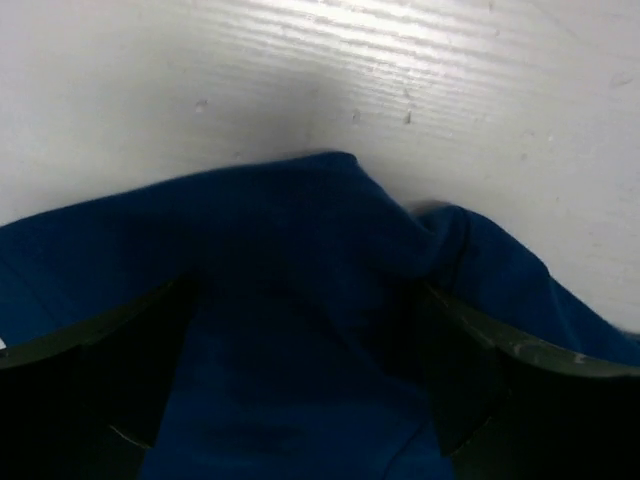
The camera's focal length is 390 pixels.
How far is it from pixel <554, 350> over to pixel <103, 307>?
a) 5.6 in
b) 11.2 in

a)

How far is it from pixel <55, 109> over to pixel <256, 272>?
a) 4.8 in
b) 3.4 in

b)

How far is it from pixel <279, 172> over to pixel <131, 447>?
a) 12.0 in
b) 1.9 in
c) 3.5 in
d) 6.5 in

c)

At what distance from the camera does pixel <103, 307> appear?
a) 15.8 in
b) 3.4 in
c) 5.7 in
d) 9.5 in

c)

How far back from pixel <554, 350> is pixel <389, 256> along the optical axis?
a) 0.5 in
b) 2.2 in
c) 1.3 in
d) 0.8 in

b)

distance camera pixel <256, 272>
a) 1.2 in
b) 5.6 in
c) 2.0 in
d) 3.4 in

b)

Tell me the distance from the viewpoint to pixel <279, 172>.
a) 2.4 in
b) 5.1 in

b)

